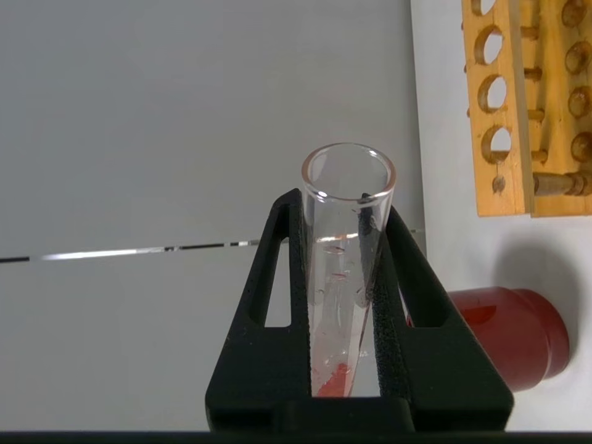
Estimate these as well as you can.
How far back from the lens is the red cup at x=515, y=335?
The red cup at x=515, y=335 sits about 10.7 inches away.

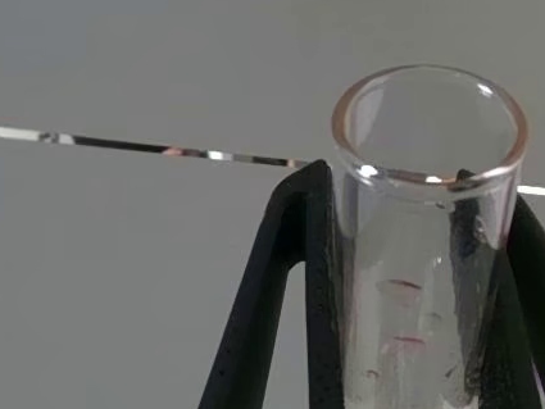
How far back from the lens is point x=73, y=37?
Point x=73, y=37 sits about 15.3 inches away.

